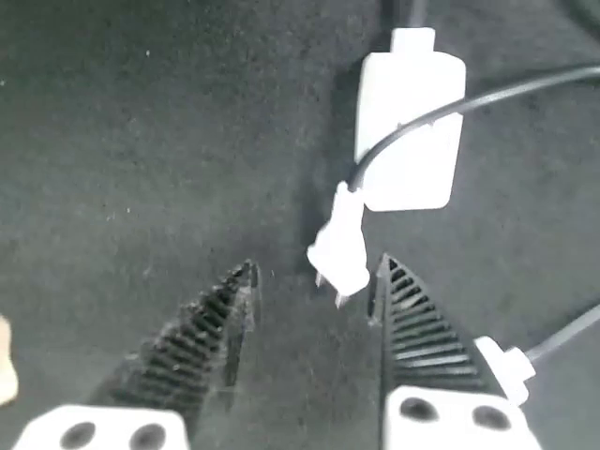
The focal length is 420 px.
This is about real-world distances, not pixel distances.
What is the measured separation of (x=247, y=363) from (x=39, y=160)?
12.5cm

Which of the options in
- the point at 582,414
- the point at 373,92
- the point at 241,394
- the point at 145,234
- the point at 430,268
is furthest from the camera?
the point at 582,414

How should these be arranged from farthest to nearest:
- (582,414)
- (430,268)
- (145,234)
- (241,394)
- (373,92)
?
(582,414), (241,394), (430,268), (145,234), (373,92)

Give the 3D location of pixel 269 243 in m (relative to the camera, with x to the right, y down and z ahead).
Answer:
(-0.011, 0.010, 0.178)

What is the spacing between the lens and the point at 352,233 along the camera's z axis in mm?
146

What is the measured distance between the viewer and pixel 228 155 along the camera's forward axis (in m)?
0.159

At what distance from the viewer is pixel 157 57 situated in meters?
0.142

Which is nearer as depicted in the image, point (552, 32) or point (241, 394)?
point (552, 32)

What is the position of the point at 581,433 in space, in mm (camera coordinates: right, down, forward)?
(180, 135, 264)

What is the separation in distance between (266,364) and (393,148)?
12.4cm

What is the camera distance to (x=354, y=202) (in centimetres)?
14.4

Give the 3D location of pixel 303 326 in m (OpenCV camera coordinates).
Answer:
(0.004, 0.051, 0.200)

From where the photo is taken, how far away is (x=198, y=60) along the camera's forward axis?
144mm

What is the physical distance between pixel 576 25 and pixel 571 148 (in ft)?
0.157

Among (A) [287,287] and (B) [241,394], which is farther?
(B) [241,394]

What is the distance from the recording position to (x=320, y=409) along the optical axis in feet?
0.742

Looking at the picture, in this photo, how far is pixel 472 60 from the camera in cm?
15.5

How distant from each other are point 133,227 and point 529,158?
6.37 inches

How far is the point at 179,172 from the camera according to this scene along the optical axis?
0.161 metres

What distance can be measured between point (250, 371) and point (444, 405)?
0.146 metres

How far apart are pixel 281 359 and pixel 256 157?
0.339 feet

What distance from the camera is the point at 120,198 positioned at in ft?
0.532

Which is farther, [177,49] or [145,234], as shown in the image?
[145,234]
